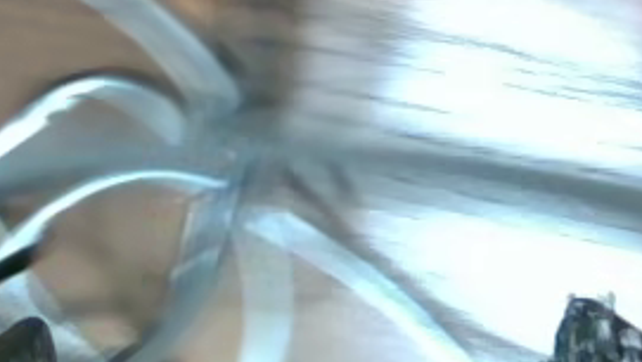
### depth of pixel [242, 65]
About 148 mm

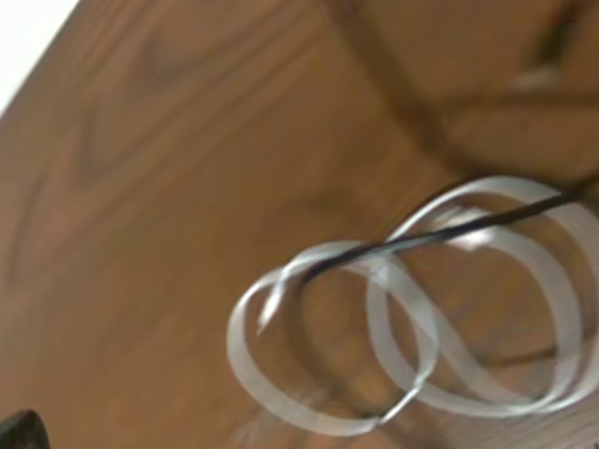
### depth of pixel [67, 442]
About 495 mm

